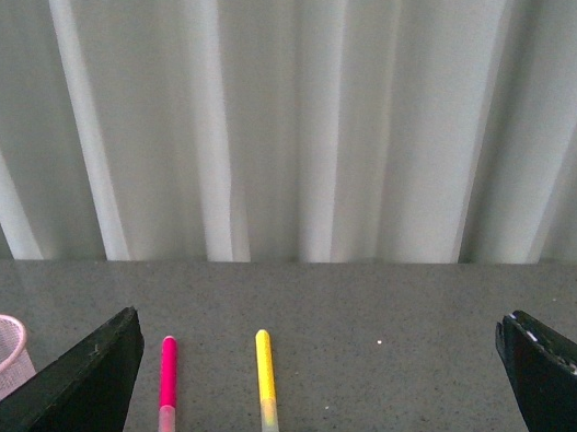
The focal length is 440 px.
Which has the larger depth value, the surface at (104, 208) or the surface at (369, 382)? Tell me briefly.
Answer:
the surface at (104, 208)
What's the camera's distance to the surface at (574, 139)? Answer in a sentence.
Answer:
I'd estimate 54.7 cm.
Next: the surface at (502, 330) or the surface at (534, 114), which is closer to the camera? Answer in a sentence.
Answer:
The surface at (502, 330) is closest.
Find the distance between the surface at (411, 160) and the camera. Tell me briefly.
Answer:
Estimated at 59.9 cm.
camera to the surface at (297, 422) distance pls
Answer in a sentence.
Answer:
The camera is 40.2 cm from the surface at (297, 422).
